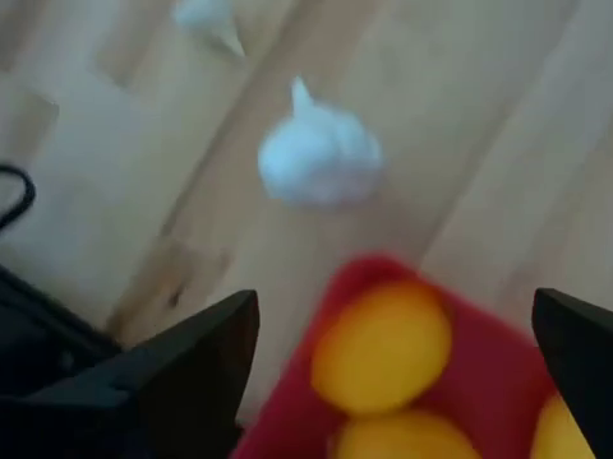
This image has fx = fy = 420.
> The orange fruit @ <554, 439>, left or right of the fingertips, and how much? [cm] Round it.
right: 8 cm
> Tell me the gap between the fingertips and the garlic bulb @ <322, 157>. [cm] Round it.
roughly 10 cm
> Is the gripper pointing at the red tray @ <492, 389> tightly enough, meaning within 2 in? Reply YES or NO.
NO
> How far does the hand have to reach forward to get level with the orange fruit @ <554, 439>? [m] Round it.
roughly 0.06 m
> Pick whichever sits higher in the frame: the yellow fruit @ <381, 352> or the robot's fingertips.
the robot's fingertips
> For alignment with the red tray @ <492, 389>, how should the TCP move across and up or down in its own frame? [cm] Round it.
right: 6 cm / down: 11 cm
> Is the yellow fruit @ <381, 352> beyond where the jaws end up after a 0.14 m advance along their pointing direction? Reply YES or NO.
NO
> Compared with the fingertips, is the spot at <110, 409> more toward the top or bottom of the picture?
bottom
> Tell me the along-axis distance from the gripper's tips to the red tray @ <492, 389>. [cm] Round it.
roughly 9 cm
